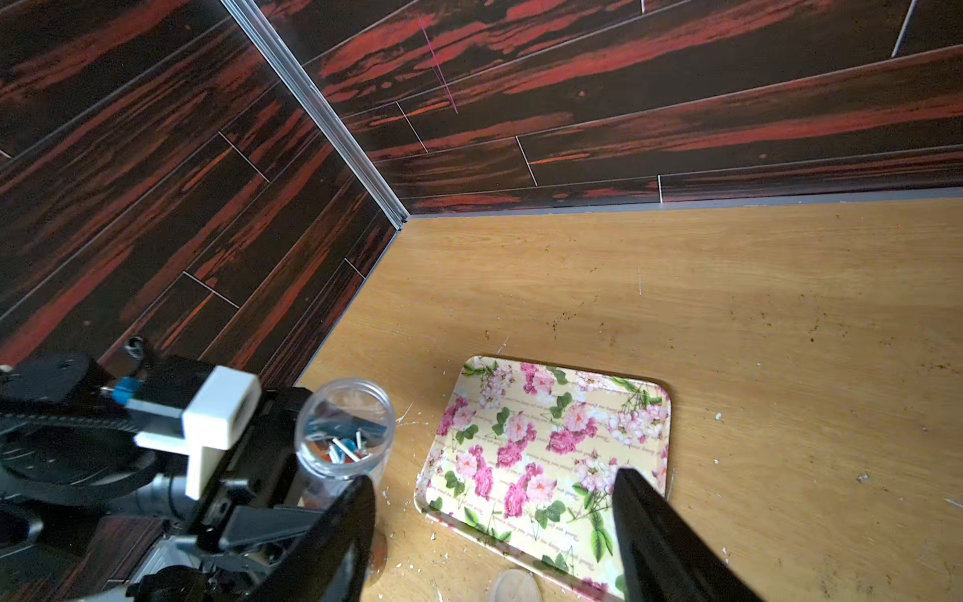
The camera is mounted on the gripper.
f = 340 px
The translucent lid at [346, 417] and the floral tray at [539, 431] are 296 mm apart.
As far as I can tell, the translucent lid at [346, 417] is 195 mm from the camera.
From the image, the width of the translucent lid at [346, 417] is estimated at 53 mm.
